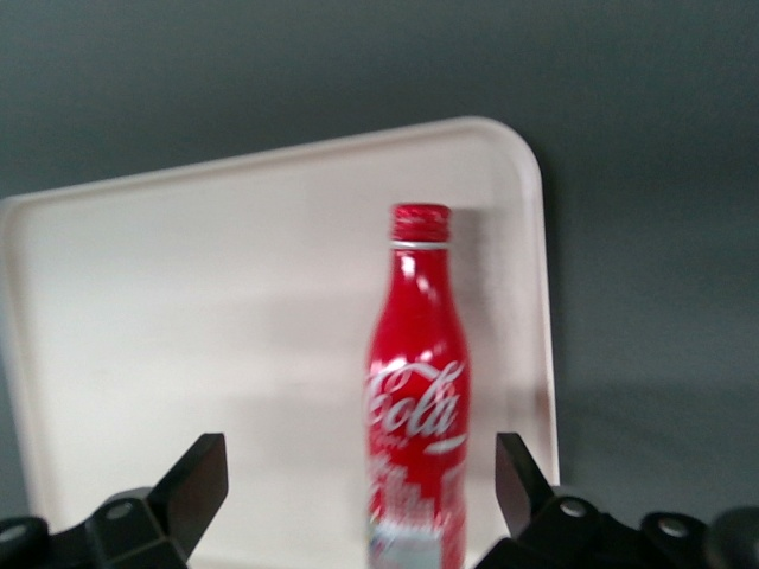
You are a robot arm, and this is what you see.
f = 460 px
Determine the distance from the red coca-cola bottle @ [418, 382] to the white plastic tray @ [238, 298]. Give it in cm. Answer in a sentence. As the crow flies, the red coca-cola bottle @ [418, 382] to the white plastic tray @ [238, 298] is 14.3cm.
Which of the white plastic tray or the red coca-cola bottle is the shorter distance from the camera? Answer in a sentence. Of the white plastic tray and the red coca-cola bottle, nearest the camera position is the red coca-cola bottle.
